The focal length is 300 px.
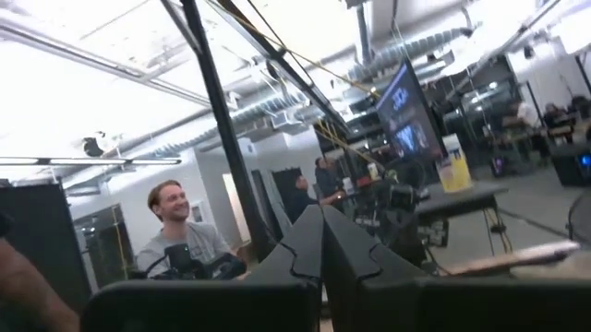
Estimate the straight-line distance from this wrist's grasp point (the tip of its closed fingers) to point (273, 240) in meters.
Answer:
0.755

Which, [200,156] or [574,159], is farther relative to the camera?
[200,156]

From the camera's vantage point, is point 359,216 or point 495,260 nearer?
point 359,216

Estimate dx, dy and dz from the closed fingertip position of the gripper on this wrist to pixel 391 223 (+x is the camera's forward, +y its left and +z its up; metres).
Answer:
(0.471, -0.180, -0.090)

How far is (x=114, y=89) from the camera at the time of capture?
3482 millimetres

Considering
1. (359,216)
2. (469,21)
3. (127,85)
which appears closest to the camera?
(359,216)

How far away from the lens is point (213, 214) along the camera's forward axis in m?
5.285

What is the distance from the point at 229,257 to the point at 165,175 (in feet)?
14.791

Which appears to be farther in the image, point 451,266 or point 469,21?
point 469,21

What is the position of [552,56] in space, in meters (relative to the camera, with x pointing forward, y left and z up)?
(4.630, -4.057, 1.749)

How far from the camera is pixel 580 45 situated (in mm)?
4445

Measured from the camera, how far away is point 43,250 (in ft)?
6.041

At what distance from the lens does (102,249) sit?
465.6 cm

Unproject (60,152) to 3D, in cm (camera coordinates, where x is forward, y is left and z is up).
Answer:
(404.9, 320.4, 21.2)

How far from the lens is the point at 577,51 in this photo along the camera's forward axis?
4475 millimetres

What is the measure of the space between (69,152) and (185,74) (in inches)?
80.04

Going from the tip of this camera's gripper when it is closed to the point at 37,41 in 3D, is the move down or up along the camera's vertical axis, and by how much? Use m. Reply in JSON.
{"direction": "up", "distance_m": 1.035}

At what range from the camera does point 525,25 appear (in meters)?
4.432

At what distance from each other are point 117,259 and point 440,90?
6124mm

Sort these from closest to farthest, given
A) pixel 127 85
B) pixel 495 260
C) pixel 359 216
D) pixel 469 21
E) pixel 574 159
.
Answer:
1. pixel 359 216
2. pixel 495 260
3. pixel 127 85
4. pixel 574 159
5. pixel 469 21

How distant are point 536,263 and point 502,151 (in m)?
5.196

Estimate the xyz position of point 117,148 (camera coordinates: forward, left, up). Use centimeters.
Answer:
(474.0, 282.0, 30.7)

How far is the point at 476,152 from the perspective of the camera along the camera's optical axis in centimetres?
511.5

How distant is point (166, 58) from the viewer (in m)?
3.366

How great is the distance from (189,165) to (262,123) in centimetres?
152.4

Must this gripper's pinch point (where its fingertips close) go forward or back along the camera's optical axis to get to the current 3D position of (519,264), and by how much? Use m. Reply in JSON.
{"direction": "forward", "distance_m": 0.608}

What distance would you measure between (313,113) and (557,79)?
3877 millimetres
